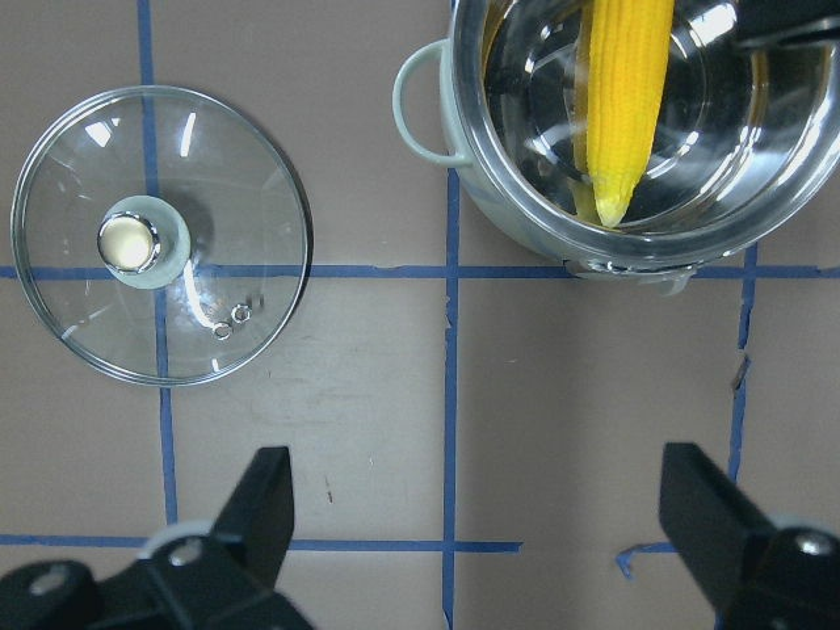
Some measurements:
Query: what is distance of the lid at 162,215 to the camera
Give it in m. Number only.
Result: 0.443
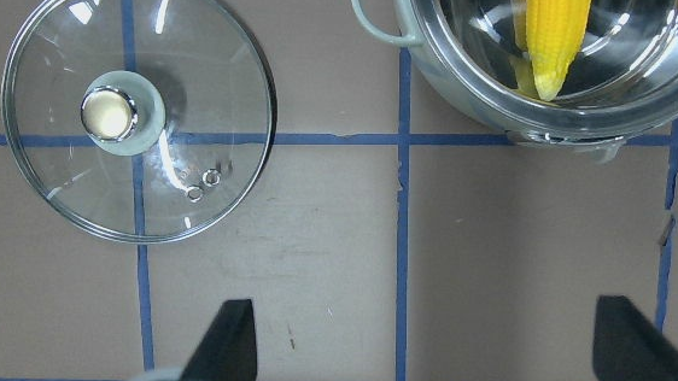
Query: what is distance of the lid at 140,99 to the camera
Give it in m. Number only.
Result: 0.444
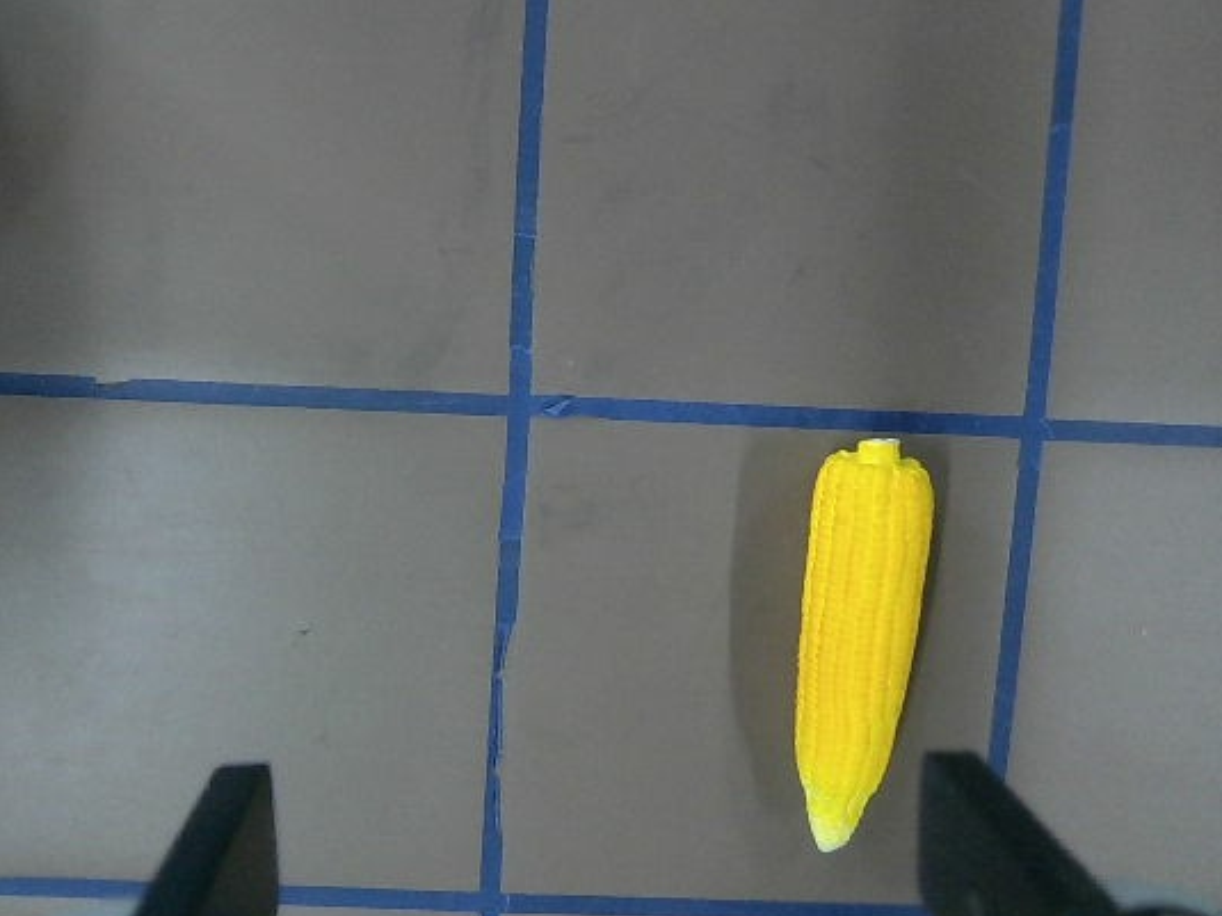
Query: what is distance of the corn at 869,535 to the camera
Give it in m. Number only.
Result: 0.444
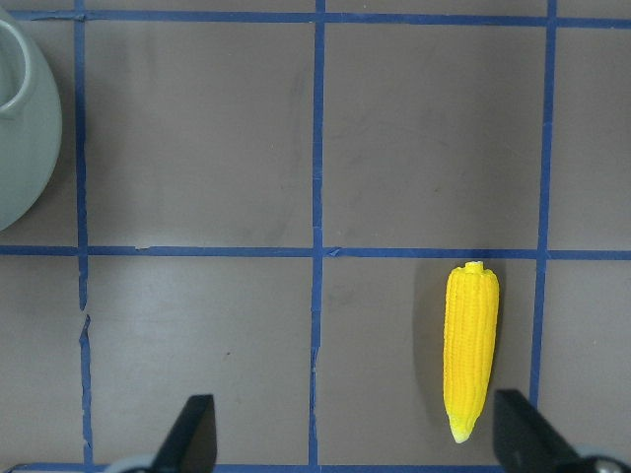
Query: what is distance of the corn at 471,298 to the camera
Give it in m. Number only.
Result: 0.439
